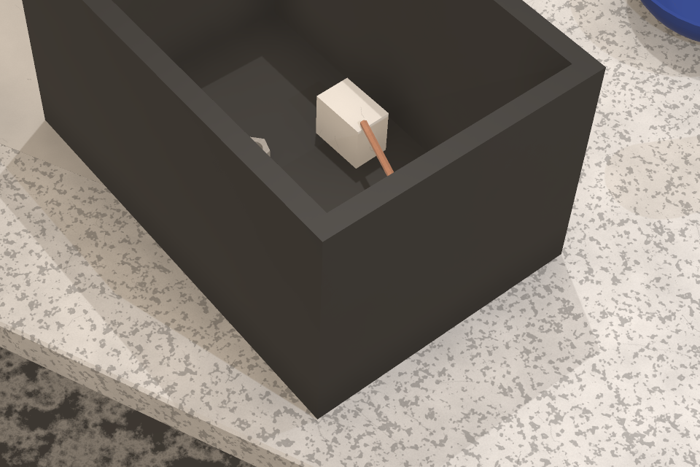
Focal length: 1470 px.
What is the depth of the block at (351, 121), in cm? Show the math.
Actual span: about 4.3 cm
Endpoints: (331, 145), (372, 99)
Apparent span = sqrt((372 - 331)^2 + (145 - 99)^2) = 62 px
Depth = focal length * actual span / apparent span = 1470 * 4.3 / 62 = 102.0 cm
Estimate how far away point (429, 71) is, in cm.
93.6
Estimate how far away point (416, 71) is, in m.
0.949
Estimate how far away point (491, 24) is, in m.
0.855
